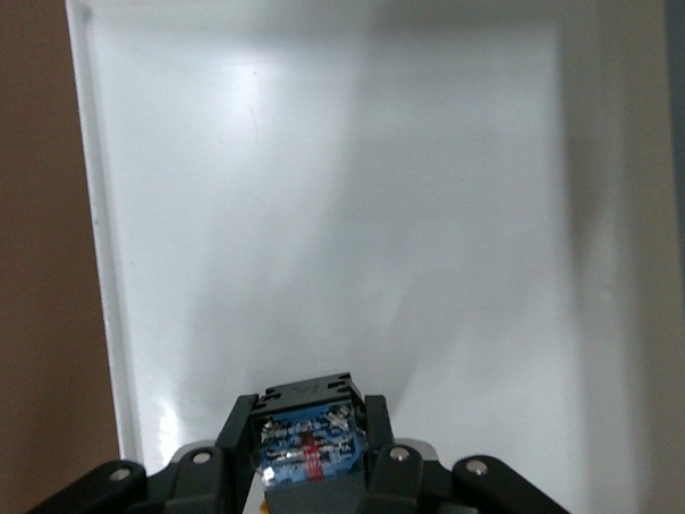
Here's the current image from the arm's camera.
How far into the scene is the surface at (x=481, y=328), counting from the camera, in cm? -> 17.7 centimeters
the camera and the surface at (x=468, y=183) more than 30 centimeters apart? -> no
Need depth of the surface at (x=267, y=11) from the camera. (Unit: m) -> 0.165 meters
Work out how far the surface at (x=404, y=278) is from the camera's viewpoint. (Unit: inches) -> 6.9 inches
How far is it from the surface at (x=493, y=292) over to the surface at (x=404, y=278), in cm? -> 3.7 centimeters
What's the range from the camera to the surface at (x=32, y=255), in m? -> 0.174 meters
